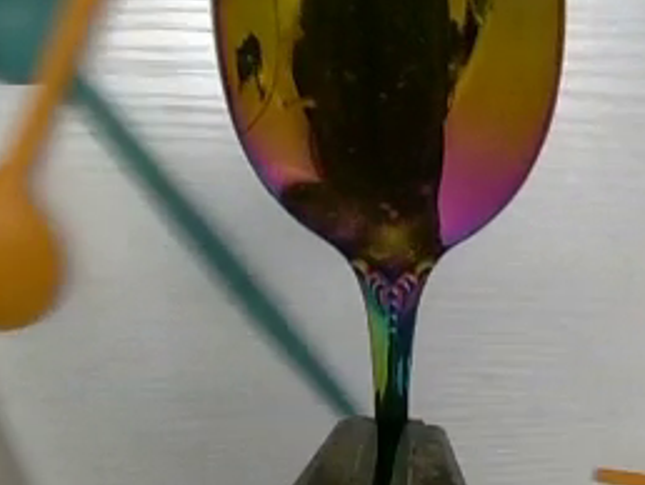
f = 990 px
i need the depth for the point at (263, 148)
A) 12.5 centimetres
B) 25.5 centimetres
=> A
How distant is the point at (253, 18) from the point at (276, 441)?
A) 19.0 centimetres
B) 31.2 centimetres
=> A
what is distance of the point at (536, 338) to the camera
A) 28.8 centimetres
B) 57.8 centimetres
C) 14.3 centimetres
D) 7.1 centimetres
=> A
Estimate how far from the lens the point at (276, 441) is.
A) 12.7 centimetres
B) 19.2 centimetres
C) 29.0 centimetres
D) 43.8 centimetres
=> C
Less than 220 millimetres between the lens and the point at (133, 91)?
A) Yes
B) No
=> B
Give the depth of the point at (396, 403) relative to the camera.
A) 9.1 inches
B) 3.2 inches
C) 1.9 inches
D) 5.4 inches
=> D
